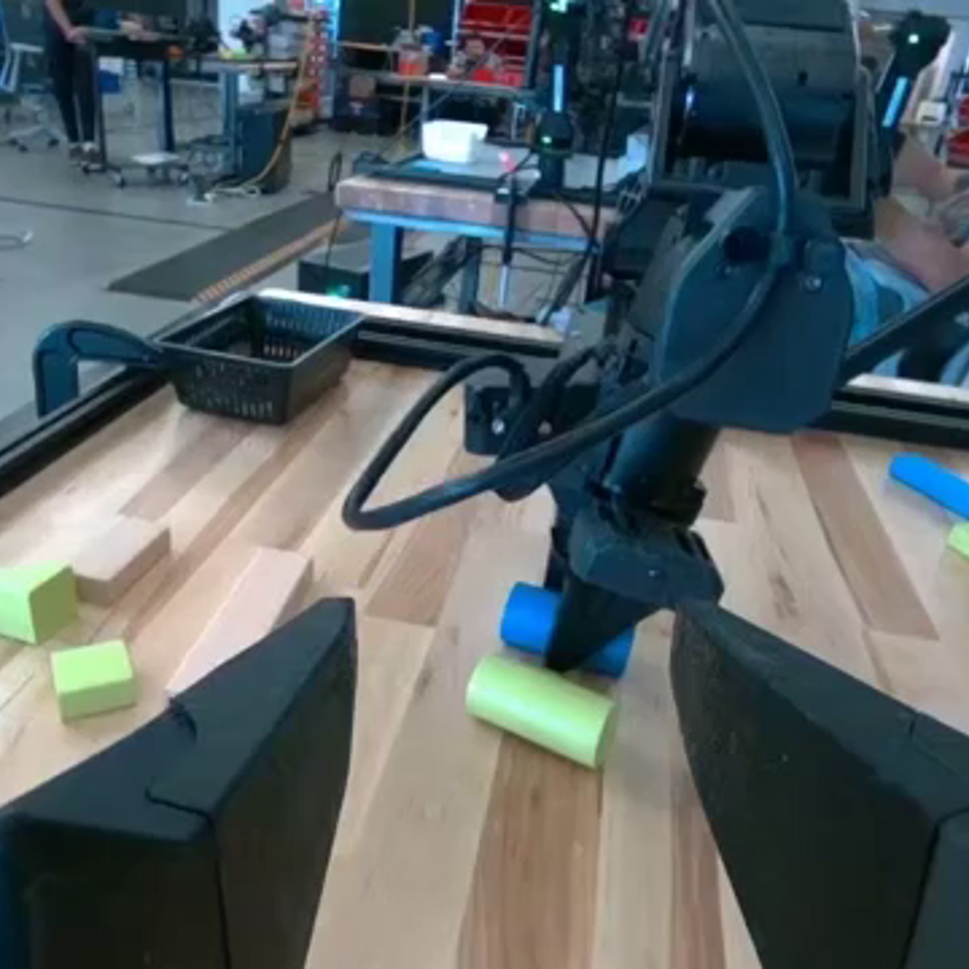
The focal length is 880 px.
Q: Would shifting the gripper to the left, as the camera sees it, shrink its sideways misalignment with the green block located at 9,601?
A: yes
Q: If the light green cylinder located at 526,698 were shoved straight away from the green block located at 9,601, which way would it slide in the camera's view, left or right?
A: right
